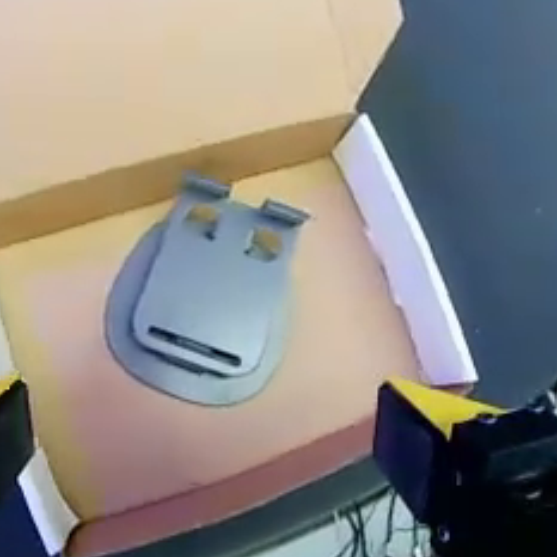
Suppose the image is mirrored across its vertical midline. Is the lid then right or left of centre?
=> right
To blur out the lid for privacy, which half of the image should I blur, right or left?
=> left
